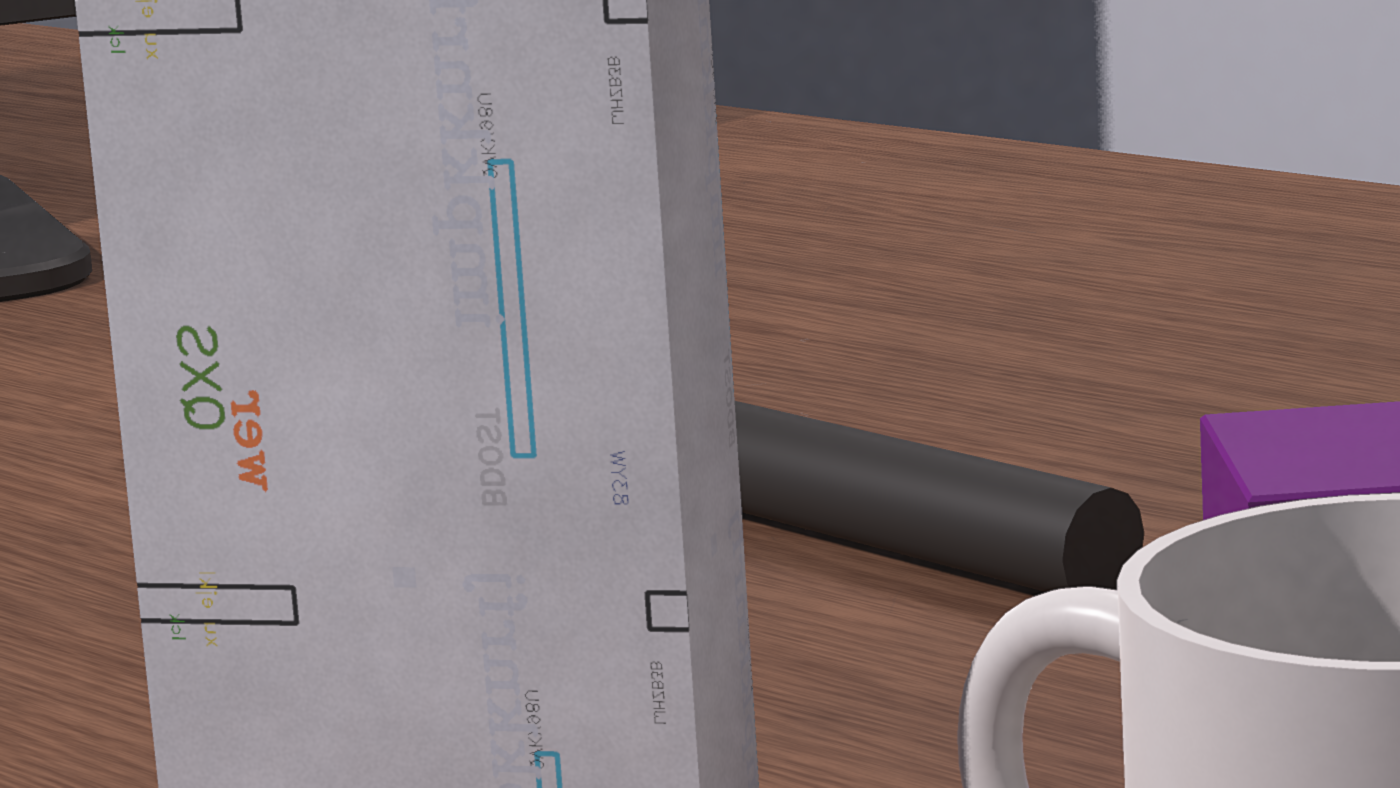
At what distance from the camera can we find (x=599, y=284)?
564mm

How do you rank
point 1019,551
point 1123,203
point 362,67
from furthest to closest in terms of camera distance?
point 1123,203 → point 1019,551 → point 362,67

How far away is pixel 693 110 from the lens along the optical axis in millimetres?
577

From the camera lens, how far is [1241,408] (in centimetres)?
94.7

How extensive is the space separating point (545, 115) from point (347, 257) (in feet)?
0.126

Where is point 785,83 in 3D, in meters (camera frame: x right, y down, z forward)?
(0.036, -0.131, 1.620)

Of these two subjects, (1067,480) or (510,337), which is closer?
(510,337)

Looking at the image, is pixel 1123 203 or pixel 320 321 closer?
pixel 320 321

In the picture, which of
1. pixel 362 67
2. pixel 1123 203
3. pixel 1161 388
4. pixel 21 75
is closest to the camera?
pixel 362 67

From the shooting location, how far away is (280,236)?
574 mm

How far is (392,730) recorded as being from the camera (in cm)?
59.1

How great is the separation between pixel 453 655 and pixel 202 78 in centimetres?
9.5

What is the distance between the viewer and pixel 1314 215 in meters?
1.150

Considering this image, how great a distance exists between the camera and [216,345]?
0.581 m

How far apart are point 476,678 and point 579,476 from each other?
0.122 ft

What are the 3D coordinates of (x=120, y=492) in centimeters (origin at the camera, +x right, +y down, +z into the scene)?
(-14.1, 2.4, 93.8)

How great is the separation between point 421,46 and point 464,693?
0.328 feet

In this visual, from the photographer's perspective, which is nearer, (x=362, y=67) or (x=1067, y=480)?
(x=362, y=67)

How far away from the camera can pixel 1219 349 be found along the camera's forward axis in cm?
100.3

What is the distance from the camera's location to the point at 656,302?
1.845ft

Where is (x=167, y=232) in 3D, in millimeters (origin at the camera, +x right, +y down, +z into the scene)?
(-80, -24, 578)

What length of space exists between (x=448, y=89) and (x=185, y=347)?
0.060m

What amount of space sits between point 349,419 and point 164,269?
3.6 centimetres
